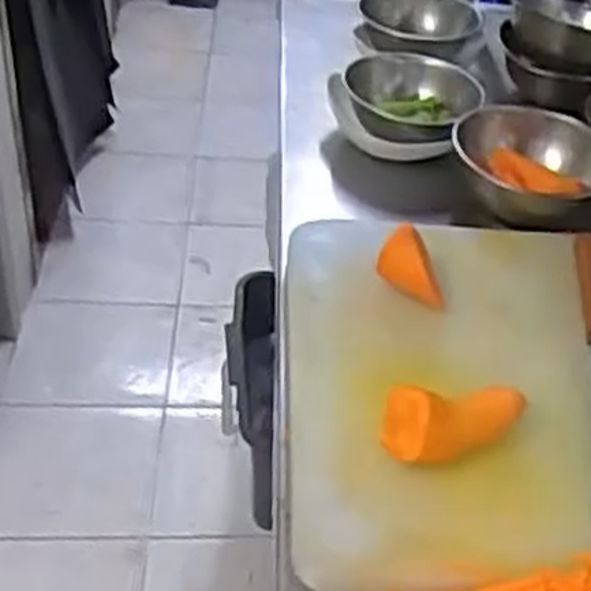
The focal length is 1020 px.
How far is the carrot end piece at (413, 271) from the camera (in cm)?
87.4
